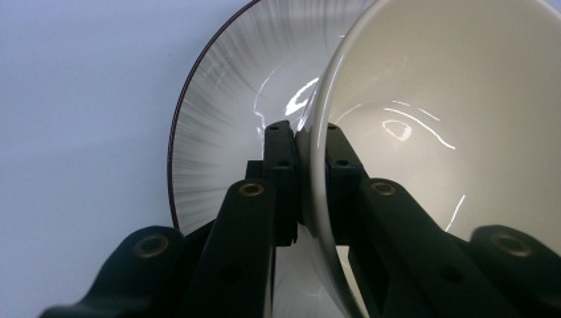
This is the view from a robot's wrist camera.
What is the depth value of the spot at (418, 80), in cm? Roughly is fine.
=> 14 centimetres
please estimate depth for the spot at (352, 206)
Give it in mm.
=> 81 millimetres
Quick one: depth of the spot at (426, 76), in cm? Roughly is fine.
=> 14 centimetres
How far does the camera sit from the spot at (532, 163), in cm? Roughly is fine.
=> 14 centimetres
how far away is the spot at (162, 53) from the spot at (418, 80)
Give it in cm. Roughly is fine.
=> 13 centimetres
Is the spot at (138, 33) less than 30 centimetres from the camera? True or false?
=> true
